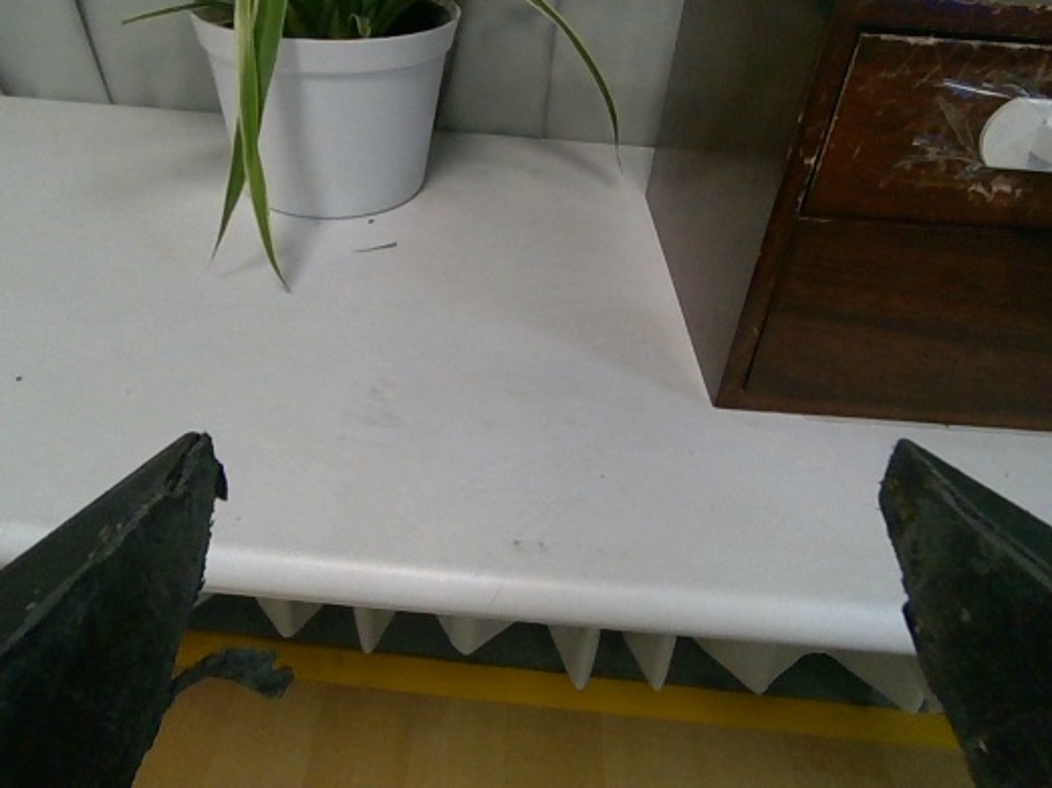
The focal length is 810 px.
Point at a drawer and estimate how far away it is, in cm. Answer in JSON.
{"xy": [917, 101], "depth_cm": 32.3}
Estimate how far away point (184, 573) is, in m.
0.089
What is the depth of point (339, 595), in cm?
32.2
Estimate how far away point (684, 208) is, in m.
0.505
